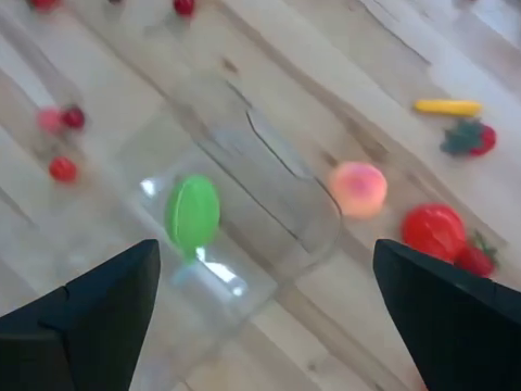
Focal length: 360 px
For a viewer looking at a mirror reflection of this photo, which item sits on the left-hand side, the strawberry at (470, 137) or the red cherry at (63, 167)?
the strawberry

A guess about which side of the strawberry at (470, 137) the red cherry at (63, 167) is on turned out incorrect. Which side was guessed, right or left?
right

